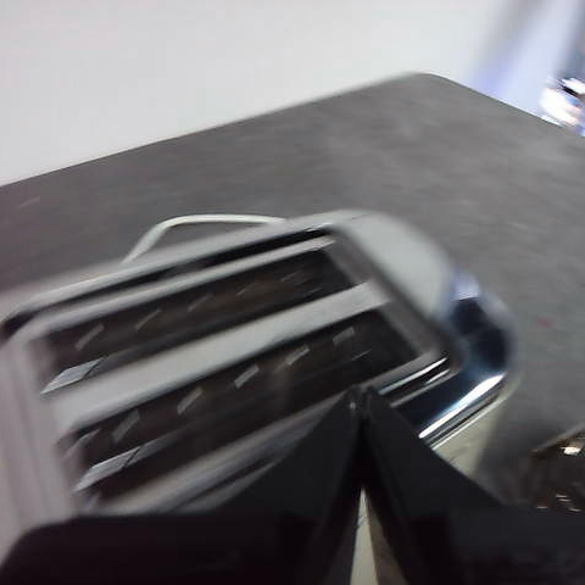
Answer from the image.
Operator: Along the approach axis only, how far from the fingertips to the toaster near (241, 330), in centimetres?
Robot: 11 centimetres.
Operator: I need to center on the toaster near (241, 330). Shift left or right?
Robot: Left, as far as I can tell.
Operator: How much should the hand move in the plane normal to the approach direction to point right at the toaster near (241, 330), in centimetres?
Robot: Move the gripper 5 centimetres left and 3 centimetres down.
